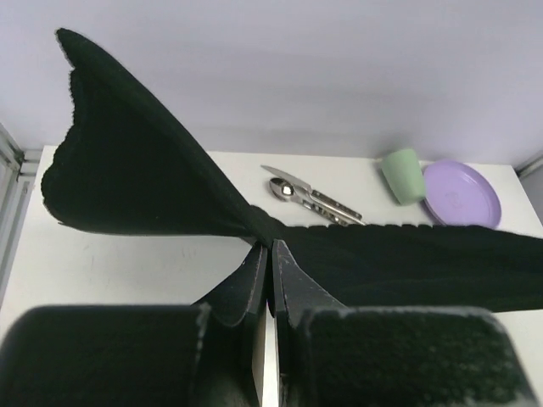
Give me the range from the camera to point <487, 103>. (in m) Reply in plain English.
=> From the lens, point <487, 103> is about 0.648 metres away.
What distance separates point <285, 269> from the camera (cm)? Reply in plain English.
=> Relative to the camera, point <285, 269> sits at a depth of 10.6 centimetres.
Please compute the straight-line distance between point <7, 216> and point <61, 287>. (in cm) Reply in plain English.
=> As the crow flies, point <7, 216> to point <61, 287> is 18.2 centimetres.
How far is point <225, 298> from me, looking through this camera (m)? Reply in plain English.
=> The distance from the camera to point <225, 298> is 0.083 metres.
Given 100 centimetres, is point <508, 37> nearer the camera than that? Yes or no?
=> yes
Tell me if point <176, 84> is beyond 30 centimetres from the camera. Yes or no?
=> yes
